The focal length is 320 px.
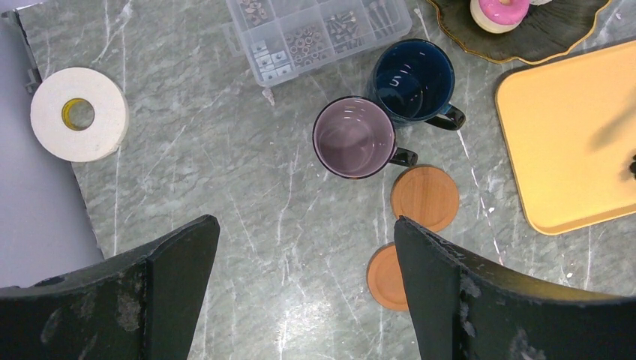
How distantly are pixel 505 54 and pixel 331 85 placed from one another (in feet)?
0.746

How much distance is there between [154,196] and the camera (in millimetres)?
427

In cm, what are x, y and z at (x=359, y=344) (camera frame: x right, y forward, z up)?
(5.7, 43.5, -22.0)

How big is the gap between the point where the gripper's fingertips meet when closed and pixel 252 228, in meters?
0.296

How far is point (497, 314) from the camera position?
6.4 cm

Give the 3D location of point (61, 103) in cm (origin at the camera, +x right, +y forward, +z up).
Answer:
(-32.9, 41.3, 10.2)

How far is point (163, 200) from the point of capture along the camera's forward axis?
1.402 feet

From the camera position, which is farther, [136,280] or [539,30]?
[539,30]

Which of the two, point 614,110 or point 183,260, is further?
point 614,110

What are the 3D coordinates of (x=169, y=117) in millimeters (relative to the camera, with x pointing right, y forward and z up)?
(-196, 426, 85)

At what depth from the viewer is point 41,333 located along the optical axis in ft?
0.182

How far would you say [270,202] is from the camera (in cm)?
43.0

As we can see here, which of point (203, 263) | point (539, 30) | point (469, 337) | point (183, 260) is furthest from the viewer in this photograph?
point (539, 30)

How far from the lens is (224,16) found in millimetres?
426

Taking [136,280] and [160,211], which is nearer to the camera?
[136,280]

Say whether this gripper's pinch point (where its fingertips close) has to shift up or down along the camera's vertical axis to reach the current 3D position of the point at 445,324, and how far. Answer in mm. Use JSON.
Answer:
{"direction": "down", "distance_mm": 22}

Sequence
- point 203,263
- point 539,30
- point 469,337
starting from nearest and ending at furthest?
point 469,337
point 203,263
point 539,30

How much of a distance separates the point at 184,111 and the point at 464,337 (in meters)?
0.427

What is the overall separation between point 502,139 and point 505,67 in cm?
9.9

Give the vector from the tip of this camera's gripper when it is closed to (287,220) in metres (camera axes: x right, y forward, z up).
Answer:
(-0.033, 0.282, -0.034)

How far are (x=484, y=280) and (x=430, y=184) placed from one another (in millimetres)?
372

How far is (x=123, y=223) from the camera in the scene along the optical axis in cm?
42.7

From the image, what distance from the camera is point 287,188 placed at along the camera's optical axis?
1.413 feet

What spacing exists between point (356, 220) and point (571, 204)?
11.66 inches

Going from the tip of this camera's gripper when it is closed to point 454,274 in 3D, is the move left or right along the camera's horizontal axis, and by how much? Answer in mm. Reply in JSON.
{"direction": "right", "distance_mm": 42}

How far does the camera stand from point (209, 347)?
43.1 centimetres

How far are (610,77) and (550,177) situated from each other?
157 mm
